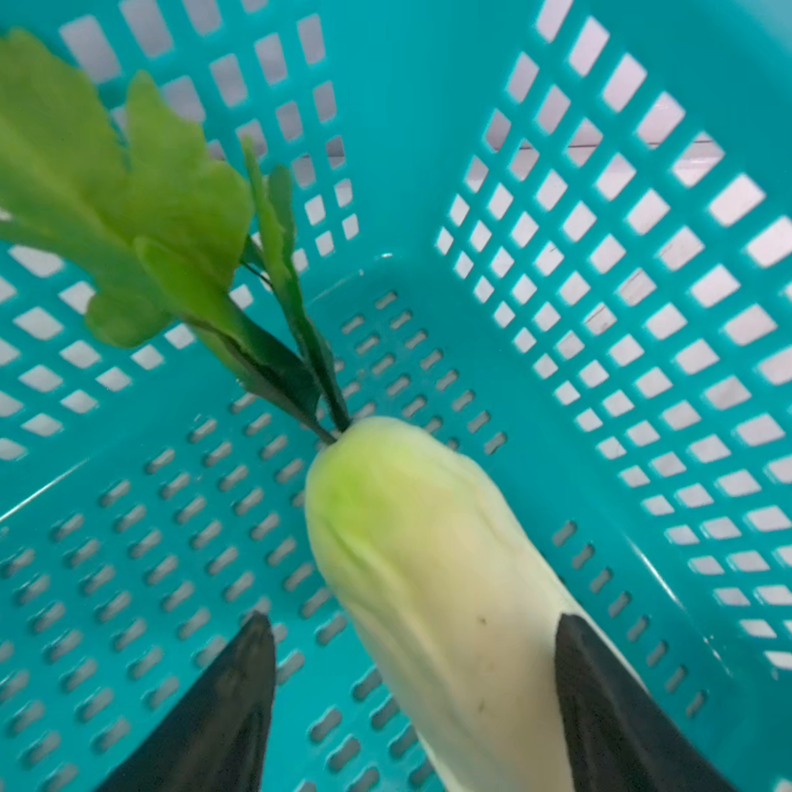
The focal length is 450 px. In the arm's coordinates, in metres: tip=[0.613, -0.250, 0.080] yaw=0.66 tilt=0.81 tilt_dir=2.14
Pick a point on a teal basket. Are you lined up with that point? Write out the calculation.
Teal basket: pixel (662, 257)
Going straight down, the gripper lands at: (416, 647)
Gap right in the picture ≈ 0.056 m
Gap up in the picture ≈ 0.077 m
Picture right, in the arm's axes = (cos(yaw), sin(yaw)) = (cos(0.66), sin(0.66)) = (0.790, 0.613)
Picture up, in the arm's axes = (-sin(yaw), cos(yaw)) = (-0.613, 0.790)
Move = gap right · picture right + gap up · picture up = 0.056 · (0.790, 0.613) + 0.077 · (-0.613, 0.790) = (-0.003, 0.095) m
Goal = tip + move = (0.613, -0.250) + (-0.003, 0.095) = (0.610, -0.155) m
Distance to move = √((-0.003)² + 0.095²) = 0.095 m
Lined up (within 0.02 m)? 0.095 ≥ 0.02, so no
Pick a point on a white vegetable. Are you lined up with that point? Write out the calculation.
White vegetable: pixel (447, 587)
Going straight down, the gripper lands at: (416, 647)
Gap right in the picture ≈ 0.006 m
Gap up in the picture ≈ 0.011 m
Picture right, in the arm's axes = (cos(yaw), sin(yaw)) = (cos(0.66), sin(0.66)) = (0.790, 0.613)
Picture up, in the arm's axes = (-sin(yaw), cos(yaw)) = (-0.613, 0.790)
Move = gap right · picture right + gap up · picture up = 0.006 · (0.790, 0.613) + 0.011 · (-0.613, 0.790) = (-0.002, 0.012) m
Goal = tip + move = (0.613, -0.250) + (-0.002, 0.012) = (0.611, -0.238) m
Distance to move = √((-0.002)² + 0.012²) = 0.012 m
Lined up (within 0.02 m)? 0.012 < 0.02, so yes
